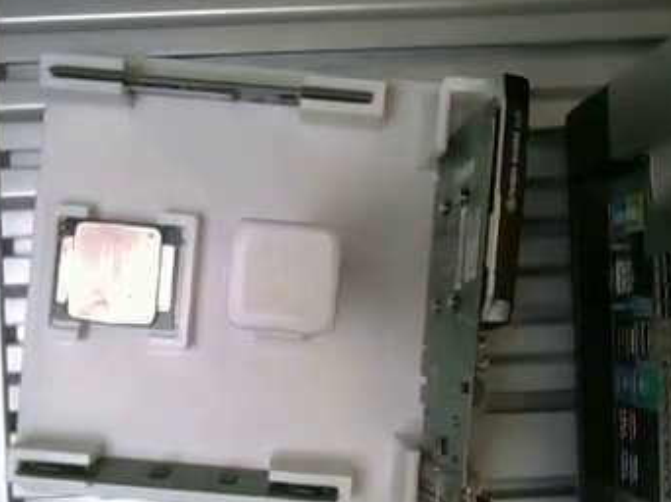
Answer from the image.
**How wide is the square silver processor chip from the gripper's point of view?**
44 mm

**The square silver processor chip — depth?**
331 mm

